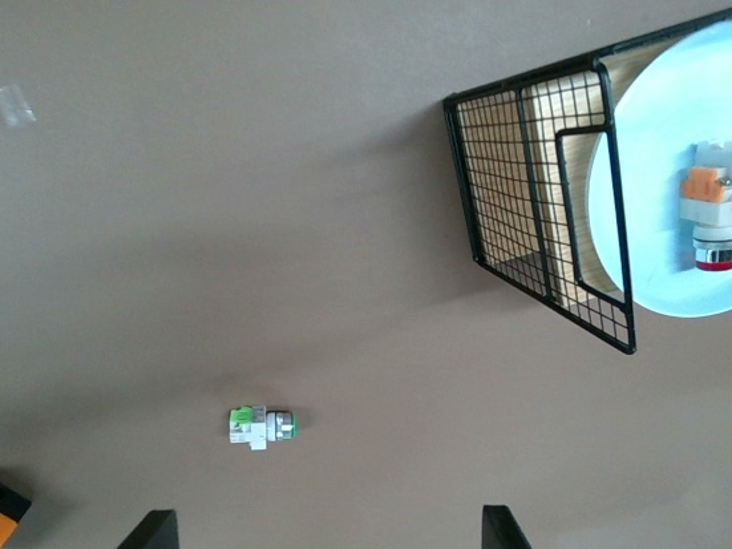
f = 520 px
**Question:** Would the plate located at column 716, row 87 remain out ahead of the end effector after it moves 25 centimeters forward? Yes or no?
**Answer:** No.

**Question:** What's the gripper-frame vertical offset between the gripper's line and the plate located at column 716, row 87 (cm)? Leave out the unit. Count up as positive.
**Answer:** 19.8

